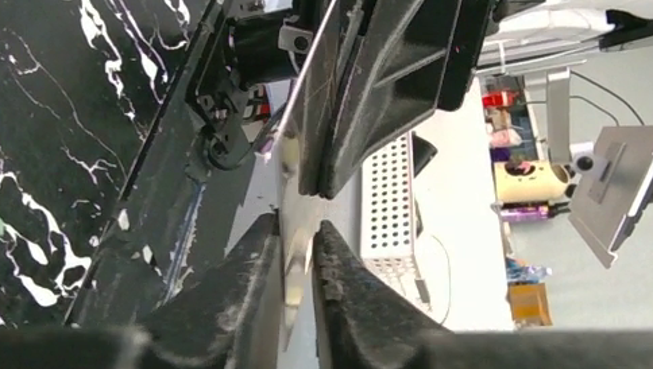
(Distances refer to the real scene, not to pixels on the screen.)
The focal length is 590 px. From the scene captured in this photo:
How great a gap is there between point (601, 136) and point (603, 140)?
1.25 inches

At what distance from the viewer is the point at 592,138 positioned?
1028 millimetres

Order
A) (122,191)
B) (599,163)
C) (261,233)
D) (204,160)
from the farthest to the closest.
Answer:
(599,163), (204,160), (122,191), (261,233)

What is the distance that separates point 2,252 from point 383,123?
0.184m

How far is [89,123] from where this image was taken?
1.082 feet

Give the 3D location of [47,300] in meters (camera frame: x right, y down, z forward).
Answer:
(-0.137, 0.057, 0.283)

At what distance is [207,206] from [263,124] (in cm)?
14.3

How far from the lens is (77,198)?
0.313 metres

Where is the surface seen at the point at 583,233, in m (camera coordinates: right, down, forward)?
(0.401, 0.076, 0.930)

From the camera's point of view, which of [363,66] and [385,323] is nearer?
[385,323]

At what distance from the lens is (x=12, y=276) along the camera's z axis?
0.264 metres

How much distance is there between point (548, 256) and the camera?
10.531 feet

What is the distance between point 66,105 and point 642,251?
134.58 inches

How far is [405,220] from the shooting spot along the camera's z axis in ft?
2.884

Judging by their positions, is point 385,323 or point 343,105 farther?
point 343,105

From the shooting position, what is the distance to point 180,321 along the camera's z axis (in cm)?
8.0

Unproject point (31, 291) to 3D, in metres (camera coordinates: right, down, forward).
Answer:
(-0.141, 0.051, 0.275)

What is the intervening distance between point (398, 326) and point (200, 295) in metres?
0.032

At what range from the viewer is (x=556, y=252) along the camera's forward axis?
3213 millimetres

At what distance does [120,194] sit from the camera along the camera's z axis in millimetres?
352

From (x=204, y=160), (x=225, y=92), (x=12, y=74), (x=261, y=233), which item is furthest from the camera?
(x=225, y=92)

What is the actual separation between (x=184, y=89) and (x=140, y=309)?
0.563 ft

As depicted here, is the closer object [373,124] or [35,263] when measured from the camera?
[373,124]
